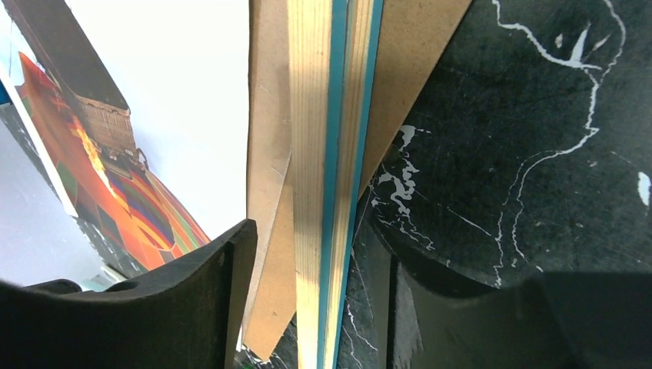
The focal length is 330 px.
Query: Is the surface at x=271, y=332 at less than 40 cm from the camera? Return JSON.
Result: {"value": true}
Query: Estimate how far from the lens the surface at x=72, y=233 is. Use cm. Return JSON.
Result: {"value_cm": 55.0}
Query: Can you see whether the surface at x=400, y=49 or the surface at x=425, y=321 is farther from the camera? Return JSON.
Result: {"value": "surface at x=400, y=49"}
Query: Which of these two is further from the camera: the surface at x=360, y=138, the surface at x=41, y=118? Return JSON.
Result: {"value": "surface at x=41, y=118"}
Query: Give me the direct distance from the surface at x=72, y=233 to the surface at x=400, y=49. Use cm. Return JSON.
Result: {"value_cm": 64.3}
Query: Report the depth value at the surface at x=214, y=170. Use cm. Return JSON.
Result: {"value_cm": 19.7}
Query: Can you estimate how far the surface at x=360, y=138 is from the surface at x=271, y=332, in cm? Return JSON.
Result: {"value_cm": 22.8}
